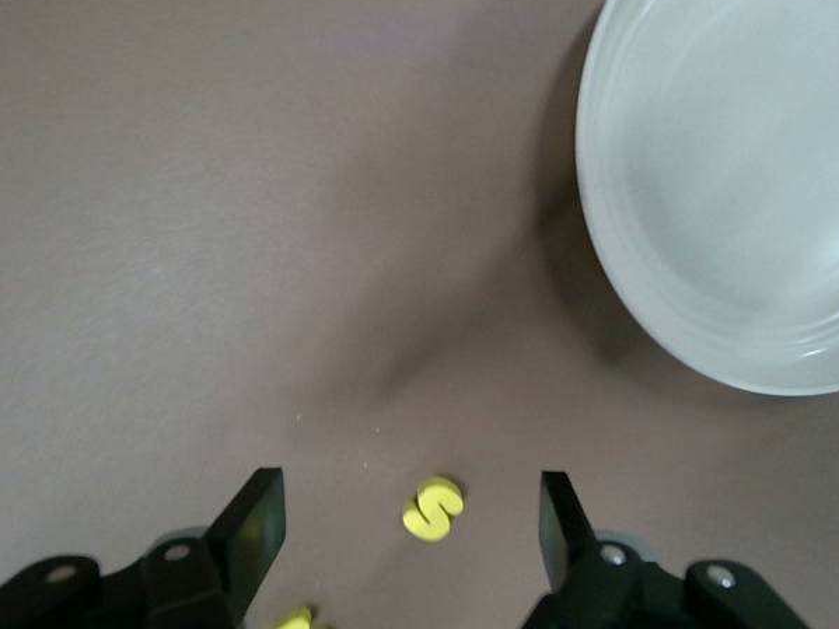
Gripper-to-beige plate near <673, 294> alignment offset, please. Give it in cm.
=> right: 10.0, then up: 5.3
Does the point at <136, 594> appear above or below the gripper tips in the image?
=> below
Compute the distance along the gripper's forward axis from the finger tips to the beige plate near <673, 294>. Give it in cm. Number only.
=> 5.7
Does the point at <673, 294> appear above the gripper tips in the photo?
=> yes
